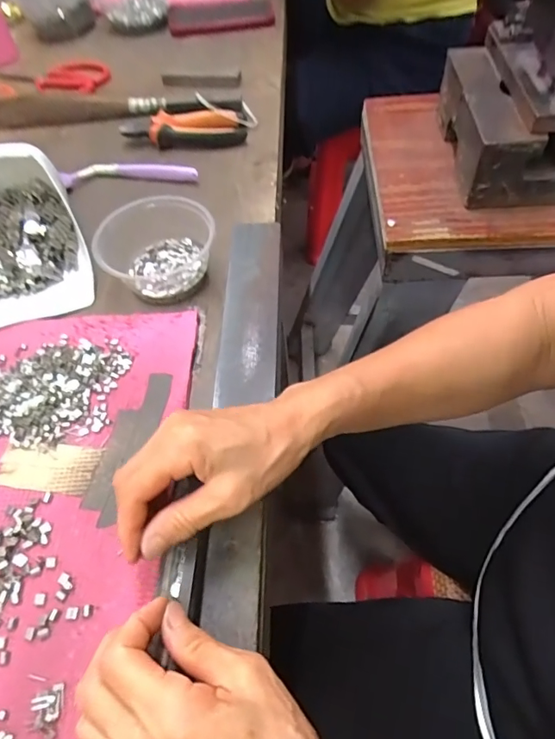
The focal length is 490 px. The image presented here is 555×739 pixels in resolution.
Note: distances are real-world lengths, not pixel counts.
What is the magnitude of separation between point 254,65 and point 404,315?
0.425 meters

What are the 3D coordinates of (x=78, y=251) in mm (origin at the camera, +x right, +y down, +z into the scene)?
(-199, -118, 489)

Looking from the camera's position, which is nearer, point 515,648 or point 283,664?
point 515,648

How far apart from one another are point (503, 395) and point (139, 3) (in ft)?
2.648

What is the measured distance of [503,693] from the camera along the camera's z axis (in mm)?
355

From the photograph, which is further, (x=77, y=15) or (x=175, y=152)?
(x=77, y=15)

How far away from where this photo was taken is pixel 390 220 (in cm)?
55.2

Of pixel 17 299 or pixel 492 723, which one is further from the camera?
pixel 17 299

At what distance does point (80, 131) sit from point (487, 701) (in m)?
0.738

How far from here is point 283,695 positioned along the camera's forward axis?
23.5 cm

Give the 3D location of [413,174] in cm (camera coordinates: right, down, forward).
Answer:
(16.6, -23.9, 59.7)

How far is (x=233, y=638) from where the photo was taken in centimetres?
29.9

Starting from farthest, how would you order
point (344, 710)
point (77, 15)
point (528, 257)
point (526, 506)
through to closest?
point (77, 15)
point (528, 257)
point (526, 506)
point (344, 710)

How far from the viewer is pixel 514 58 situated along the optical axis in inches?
22.02

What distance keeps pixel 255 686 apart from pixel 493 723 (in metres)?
0.245

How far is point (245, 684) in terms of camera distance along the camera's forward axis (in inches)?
9.12

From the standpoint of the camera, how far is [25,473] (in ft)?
1.177

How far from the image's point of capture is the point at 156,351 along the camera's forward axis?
411mm

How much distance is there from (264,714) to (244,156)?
551 millimetres

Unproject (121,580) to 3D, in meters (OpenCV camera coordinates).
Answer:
(-0.099, 0.135, 0.312)

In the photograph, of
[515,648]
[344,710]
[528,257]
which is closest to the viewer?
[515,648]

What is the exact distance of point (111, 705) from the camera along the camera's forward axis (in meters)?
0.226

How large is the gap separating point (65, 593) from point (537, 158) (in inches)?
22.48
